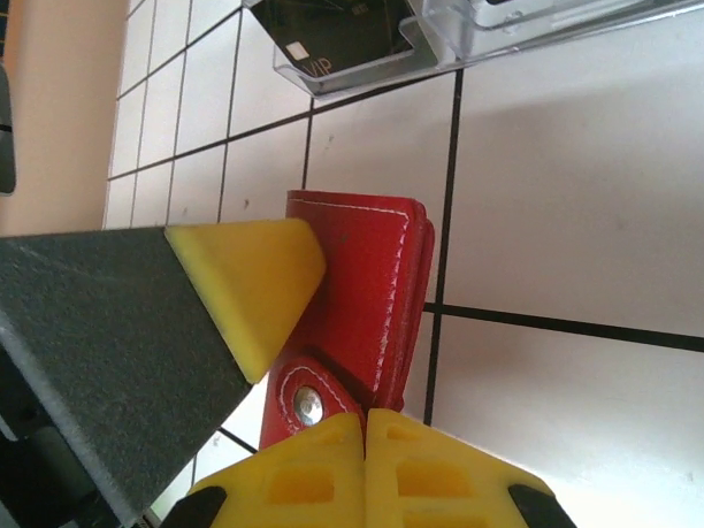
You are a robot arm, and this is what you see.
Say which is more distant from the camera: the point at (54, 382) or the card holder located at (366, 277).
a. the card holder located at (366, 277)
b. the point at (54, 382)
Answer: a
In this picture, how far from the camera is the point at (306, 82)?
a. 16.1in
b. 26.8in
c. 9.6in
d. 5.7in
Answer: c
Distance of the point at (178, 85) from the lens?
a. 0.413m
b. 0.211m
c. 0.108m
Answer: a
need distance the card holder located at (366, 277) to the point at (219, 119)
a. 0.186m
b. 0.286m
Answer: b
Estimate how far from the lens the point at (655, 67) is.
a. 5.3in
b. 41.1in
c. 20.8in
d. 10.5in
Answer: a
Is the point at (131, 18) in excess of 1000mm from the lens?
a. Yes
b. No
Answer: b
